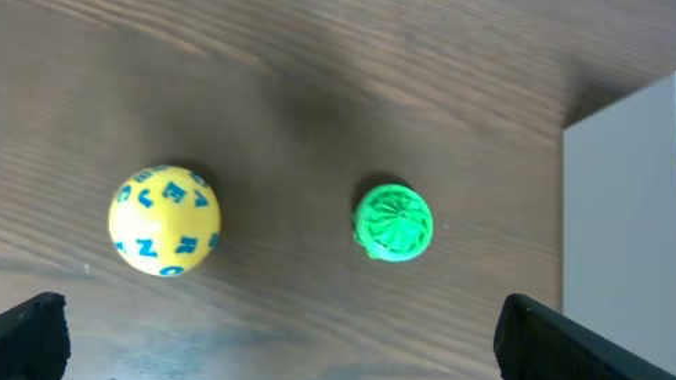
The estimated width of the yellow lettered ball is 2.5 inches.
